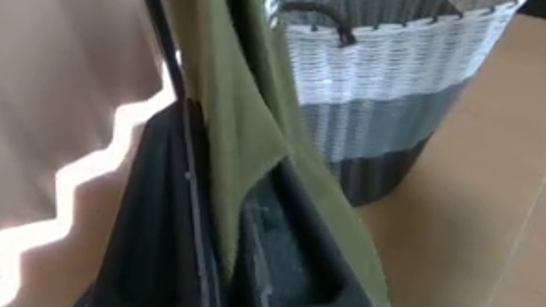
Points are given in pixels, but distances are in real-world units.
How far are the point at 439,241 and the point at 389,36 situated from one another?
427mm

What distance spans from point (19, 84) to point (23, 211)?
267mm

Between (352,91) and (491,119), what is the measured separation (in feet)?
1.481

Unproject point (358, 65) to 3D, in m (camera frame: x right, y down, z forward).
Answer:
(0.109, -0.120, 0.851)

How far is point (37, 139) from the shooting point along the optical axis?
1.068 meters

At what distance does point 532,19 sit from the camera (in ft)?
4.577

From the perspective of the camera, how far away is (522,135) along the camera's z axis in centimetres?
120.5

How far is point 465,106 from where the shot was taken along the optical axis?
1254mm

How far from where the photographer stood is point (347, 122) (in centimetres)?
95.6

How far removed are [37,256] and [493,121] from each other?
906 mm

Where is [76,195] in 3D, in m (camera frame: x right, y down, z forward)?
(-0.405, 0.085, 1.188)

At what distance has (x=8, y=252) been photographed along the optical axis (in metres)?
1.089

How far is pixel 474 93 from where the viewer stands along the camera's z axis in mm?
1273

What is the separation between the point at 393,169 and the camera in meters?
1.073

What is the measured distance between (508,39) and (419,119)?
0.513m

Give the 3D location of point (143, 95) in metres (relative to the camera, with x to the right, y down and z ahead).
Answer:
(-0.288, -0.129, 1.294)

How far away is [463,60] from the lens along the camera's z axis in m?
0.864
